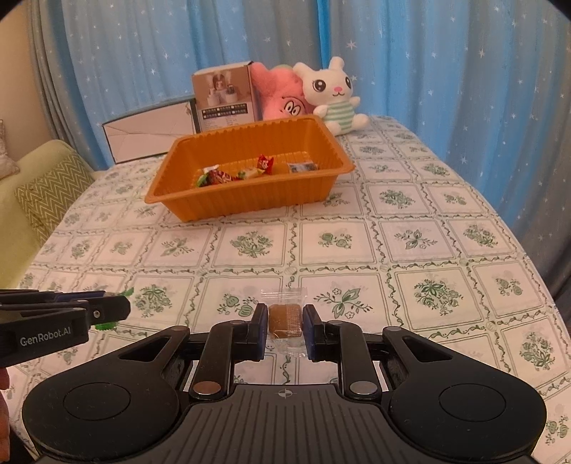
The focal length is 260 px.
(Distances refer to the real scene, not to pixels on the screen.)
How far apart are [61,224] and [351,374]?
605mm

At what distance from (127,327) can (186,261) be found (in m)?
0.11

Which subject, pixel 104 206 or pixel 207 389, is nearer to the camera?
pixel 207 389

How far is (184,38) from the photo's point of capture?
683 millimetres

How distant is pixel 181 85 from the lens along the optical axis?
2.653 ft

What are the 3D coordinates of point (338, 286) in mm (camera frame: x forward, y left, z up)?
(261, -54, -40)

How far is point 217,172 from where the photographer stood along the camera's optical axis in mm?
397

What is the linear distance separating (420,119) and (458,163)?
20.2 cm

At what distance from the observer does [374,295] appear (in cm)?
24.9

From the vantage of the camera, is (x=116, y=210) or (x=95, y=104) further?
(x=95, y=104)

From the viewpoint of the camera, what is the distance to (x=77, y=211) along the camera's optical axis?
447 mm

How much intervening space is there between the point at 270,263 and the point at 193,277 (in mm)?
90

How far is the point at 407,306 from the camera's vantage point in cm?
23.3

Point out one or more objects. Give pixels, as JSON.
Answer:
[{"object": "clear-wrapped brown snack", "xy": [284, 321]}]

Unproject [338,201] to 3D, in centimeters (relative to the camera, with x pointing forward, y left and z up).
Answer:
(37.0, -7.6, 6.3)

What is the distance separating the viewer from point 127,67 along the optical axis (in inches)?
30.95

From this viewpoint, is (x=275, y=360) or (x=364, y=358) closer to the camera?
(x=364, y=358)

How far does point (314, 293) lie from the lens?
0.849 feet
